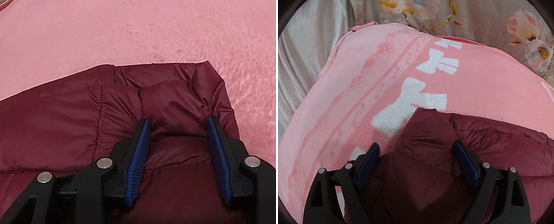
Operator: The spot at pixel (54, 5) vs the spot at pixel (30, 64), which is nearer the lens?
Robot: the spot at pixel (30, 64)
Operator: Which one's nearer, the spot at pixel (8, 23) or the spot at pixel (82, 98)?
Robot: the spot at pixel (82, 98)
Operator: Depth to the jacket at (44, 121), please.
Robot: around 16.0 centimeters
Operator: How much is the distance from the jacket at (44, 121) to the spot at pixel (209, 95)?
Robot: around 12.9 centimeters
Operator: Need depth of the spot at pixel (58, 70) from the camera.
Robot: around 22.1 centimeters
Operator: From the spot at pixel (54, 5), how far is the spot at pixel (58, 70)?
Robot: around 16.2 centimeters
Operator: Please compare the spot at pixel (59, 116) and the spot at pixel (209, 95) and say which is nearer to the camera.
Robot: the spot at pixel (209, 95)
